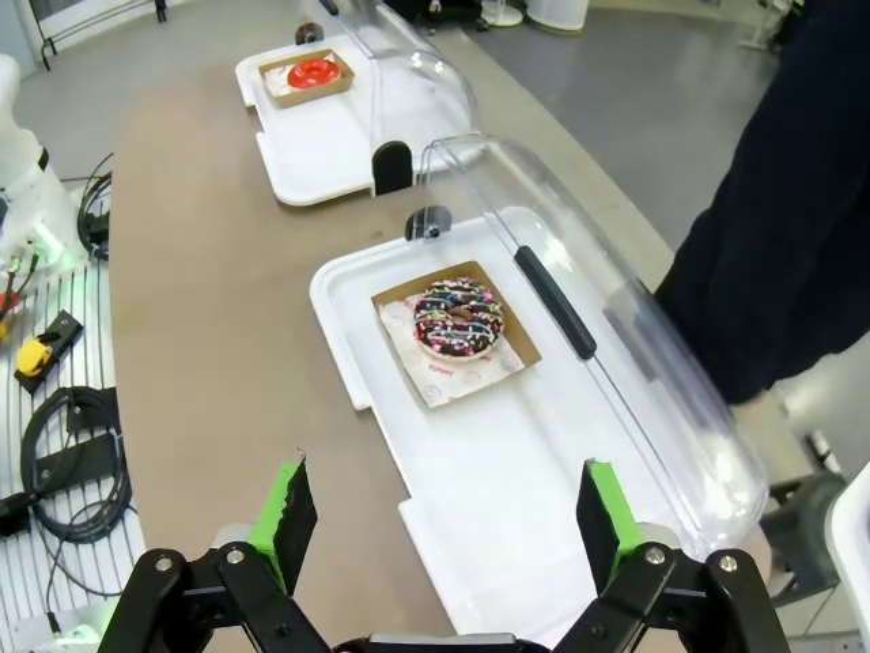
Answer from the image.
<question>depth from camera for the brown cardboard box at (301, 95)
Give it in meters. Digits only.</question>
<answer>0.716</answer>
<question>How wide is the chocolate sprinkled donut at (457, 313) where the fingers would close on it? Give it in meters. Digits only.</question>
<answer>0.089</answer>
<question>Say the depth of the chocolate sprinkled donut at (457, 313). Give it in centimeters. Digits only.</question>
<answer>50.4</answer>
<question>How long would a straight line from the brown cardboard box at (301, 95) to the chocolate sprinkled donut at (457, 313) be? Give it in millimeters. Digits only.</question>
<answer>489</answer>
